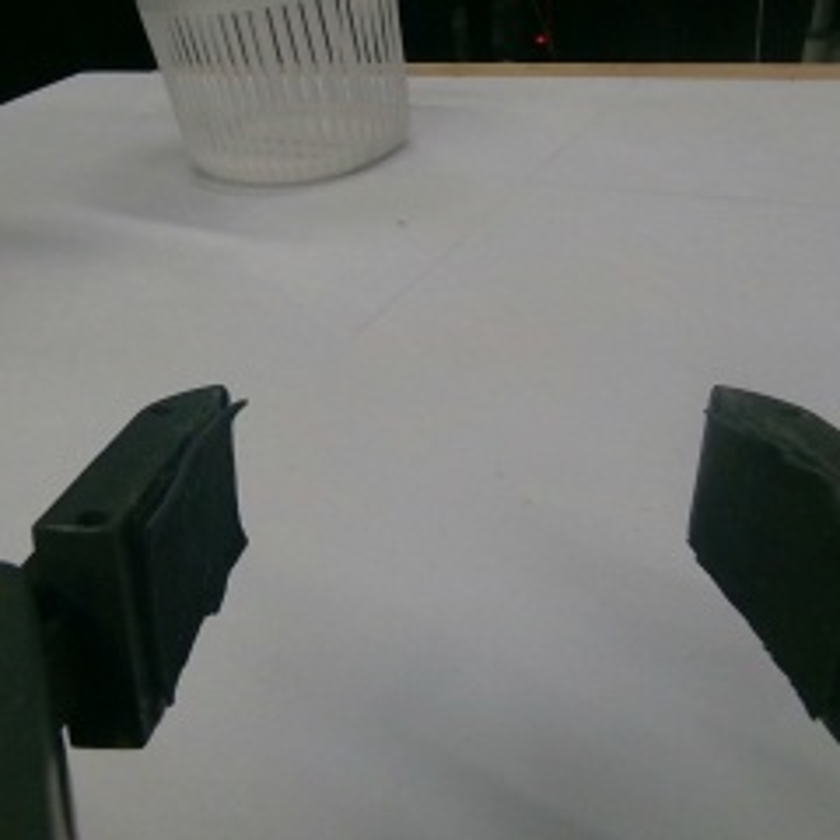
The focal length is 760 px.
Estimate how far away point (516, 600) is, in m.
0.164
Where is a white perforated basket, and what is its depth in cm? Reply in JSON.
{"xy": [285, 68], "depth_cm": 33.3}
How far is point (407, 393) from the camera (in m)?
0.227
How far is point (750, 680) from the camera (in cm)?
14.2
